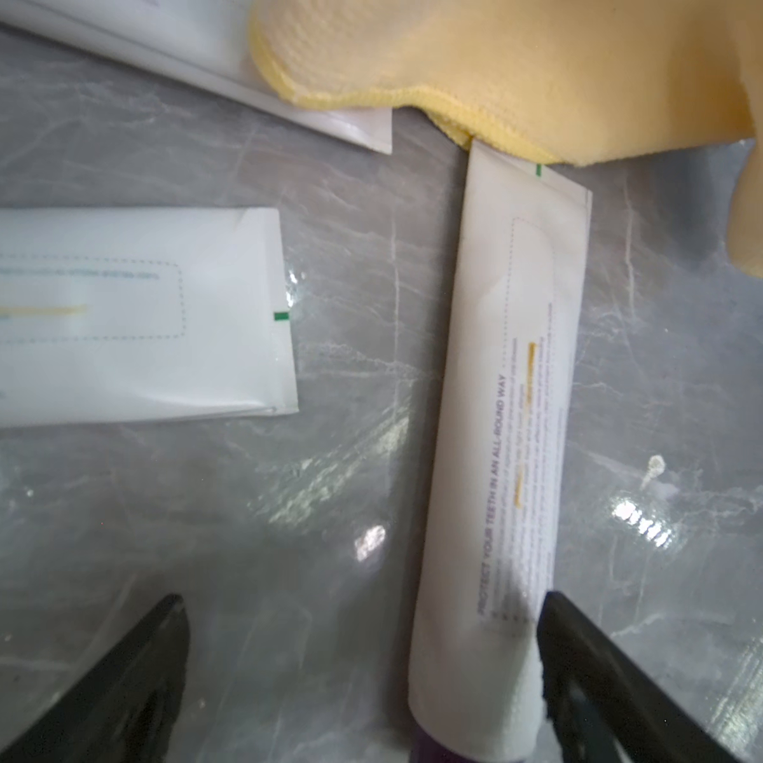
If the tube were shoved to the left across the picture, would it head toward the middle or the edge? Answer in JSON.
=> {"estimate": "the middle"}
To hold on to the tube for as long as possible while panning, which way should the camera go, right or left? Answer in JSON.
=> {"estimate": "right"}
